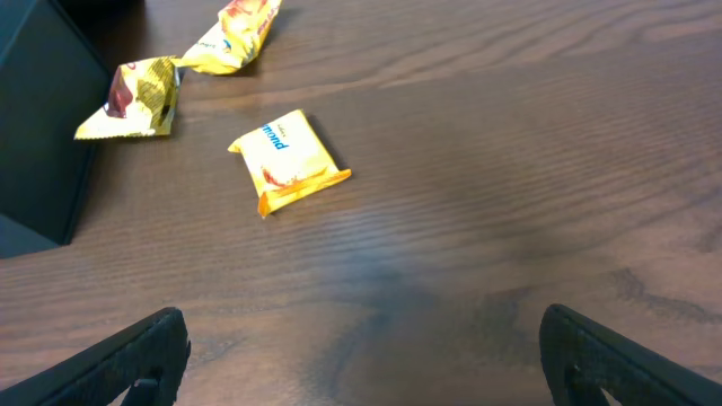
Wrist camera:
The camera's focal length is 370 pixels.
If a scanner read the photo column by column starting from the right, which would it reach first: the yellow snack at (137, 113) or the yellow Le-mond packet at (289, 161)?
The yellow Le-mond packet

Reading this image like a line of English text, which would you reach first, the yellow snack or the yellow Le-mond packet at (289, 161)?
The yellow snack

